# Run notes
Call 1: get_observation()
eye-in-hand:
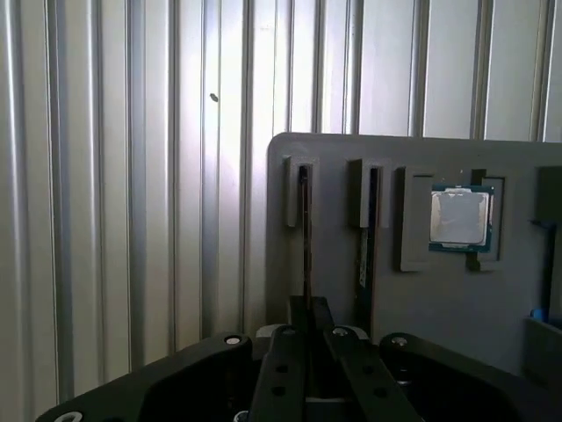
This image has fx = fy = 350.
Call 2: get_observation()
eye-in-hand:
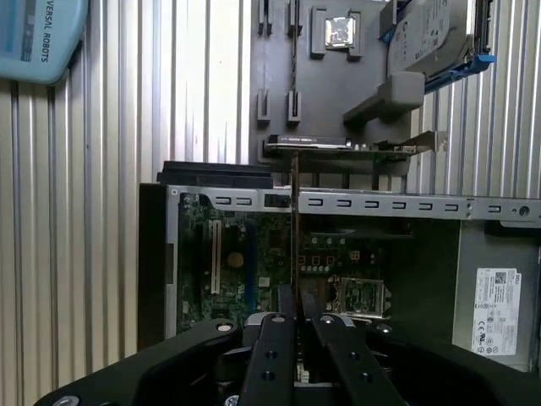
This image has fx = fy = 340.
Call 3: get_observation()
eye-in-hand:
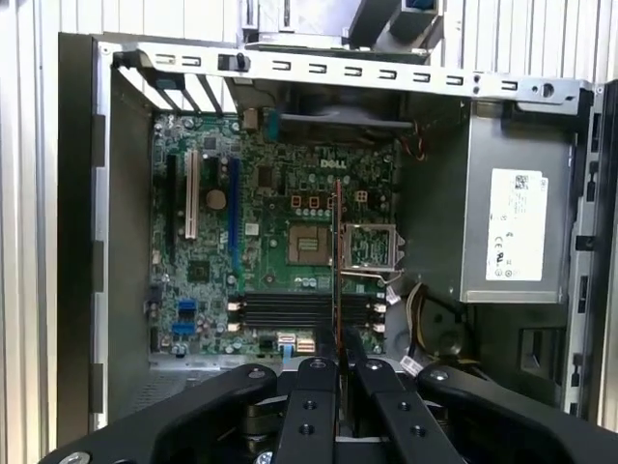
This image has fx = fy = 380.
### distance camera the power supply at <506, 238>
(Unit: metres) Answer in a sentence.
The distance between the lens and the power supply at <506, 238> is 0.268 metres.

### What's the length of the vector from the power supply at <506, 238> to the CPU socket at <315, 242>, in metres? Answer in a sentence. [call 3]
The segment joining the power supply at <506, 238> and the CPU socket at <315, 242> has a length of 0.187 metres.

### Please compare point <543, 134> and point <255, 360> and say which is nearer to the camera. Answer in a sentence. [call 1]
Depth-wise, of point <543, 134> and point <255, 360>, the nearer is point <255, 360>.

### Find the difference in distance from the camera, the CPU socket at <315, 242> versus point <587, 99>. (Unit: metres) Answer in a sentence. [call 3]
The distance from the camera to the CPU socket at <315, 242> exceeds that to point <587, 99> by 0.144 metres.

